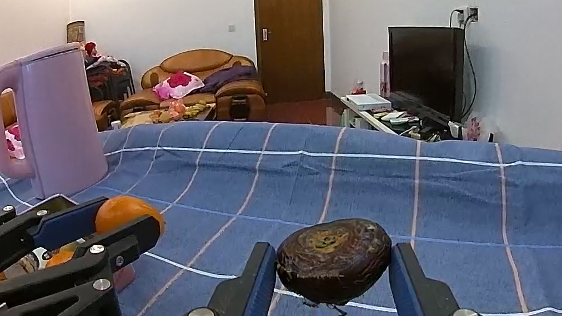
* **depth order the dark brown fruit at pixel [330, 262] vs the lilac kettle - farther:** the lilac kettle
